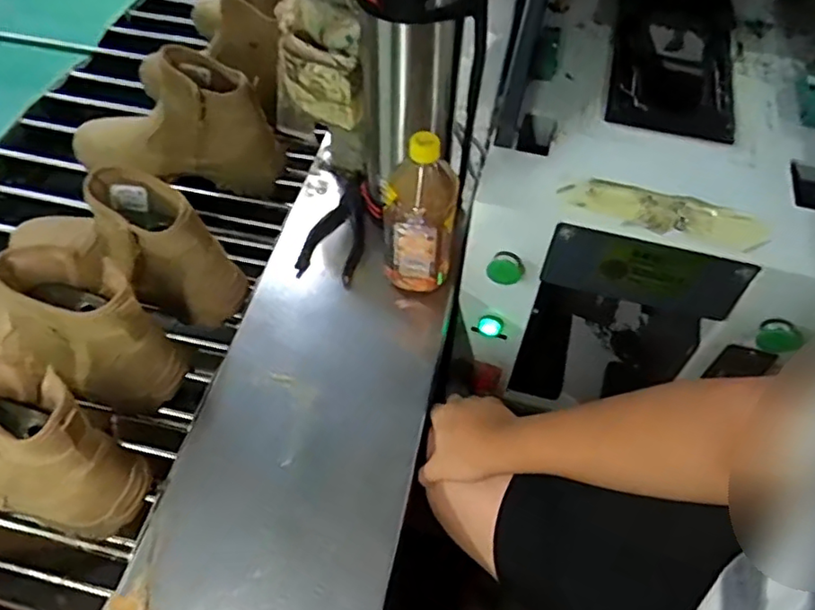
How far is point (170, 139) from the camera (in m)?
0.792
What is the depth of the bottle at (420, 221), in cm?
68.6
